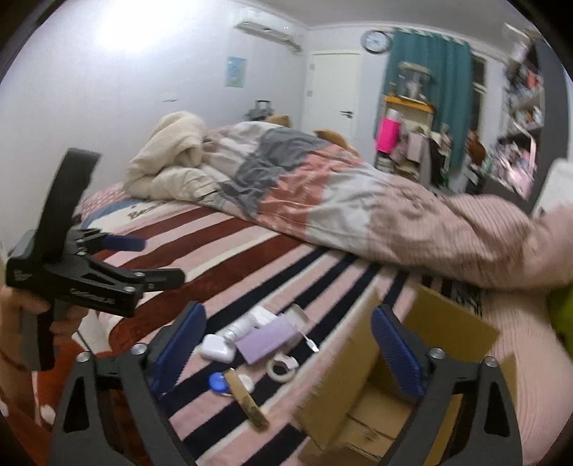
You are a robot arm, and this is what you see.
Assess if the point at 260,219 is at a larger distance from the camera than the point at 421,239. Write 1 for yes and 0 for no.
1

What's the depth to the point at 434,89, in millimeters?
About 1660 millimeters

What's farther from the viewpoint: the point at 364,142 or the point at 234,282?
The point at 364,142

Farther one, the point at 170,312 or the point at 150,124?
The point at 150,124

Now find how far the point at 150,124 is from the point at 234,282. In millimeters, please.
About 2154 millimeters

